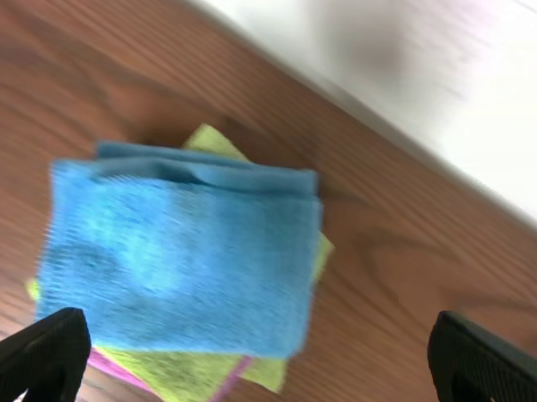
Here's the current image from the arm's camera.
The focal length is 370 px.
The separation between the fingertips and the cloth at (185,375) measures 170 mm.
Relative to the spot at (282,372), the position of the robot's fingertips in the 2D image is higher.
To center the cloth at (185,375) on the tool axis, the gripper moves 44 mm left and 136 mm down.
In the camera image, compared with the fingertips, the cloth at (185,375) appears lower.
